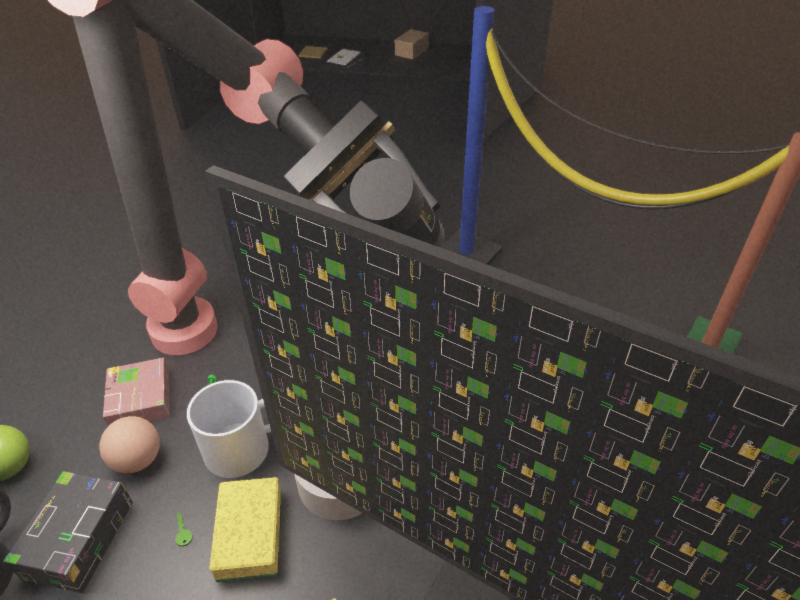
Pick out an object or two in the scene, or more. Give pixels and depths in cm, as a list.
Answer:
- mug [224,416]: 81.9 cm
- key [182,533]: 72.8 cm

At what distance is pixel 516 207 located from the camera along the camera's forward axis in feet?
3.881

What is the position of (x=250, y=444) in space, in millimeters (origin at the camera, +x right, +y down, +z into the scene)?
(-175, 169, 759)

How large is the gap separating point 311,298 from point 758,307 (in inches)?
31.93

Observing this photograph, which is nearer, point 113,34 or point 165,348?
point 113,34

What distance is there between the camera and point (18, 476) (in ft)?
2.584

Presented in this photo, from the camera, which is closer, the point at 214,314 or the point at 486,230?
the point at 214,314

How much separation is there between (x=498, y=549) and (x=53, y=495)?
1.655ft

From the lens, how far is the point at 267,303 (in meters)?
0.479

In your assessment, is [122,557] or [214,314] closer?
[122,557]

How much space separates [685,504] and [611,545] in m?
0.082

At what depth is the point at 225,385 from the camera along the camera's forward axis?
783mm

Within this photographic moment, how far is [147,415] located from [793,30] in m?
1.904

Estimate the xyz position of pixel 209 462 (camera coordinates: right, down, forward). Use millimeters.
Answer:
(-226, 193, 770)

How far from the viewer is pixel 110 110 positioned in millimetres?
681

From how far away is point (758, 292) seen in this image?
1008mm

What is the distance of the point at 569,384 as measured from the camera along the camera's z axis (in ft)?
1.177

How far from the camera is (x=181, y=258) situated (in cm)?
85.6
